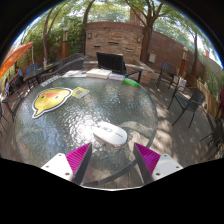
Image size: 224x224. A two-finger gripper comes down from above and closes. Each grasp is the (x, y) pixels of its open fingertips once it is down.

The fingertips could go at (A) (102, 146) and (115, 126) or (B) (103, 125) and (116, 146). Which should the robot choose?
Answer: A

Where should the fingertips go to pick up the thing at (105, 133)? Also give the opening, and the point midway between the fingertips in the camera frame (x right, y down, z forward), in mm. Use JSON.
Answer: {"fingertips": [[101, 147], [116, 125]], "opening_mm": 90, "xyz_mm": [-6, 68, 242]}

